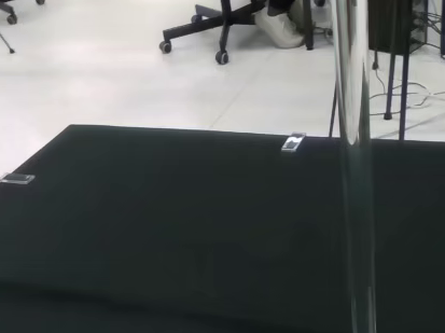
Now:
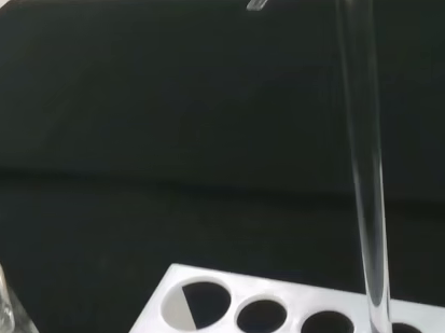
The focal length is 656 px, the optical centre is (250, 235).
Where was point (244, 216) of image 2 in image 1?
out of view
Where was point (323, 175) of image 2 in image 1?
[348, 316]
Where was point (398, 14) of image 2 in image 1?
[412, 165]
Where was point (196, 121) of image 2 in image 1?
[237, 256]
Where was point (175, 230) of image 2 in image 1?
out of view
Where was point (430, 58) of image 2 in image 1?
[440, 211]
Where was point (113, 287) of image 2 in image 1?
out of view
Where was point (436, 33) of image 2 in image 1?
out of view
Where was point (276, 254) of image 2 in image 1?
out of view
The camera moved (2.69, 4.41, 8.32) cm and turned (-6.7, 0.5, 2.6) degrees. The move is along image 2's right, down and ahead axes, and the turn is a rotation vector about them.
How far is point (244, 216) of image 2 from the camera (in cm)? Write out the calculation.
In image 1: out of view, so can't triangulate
Depth ≈ 46.5 cm
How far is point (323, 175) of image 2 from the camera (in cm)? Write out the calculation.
In image 1: (348, 316)
Lens distortion: small
Without the rotation = (348, 316) rotated by (6.7, -0.5, -2.6) degrees = (343, 235)
Disparity in y = 235 − 175 = 60 px
Pixels from centre = 235 − 235 = 0 px
Depth = (focal length × move down − pixels from centre × move ahead) / disparity = (656 × 4.41 − 0 × 8.32) / 60 = (2892.96 − 0) / 60 = 2892.96 / 60 = 48.2 cm
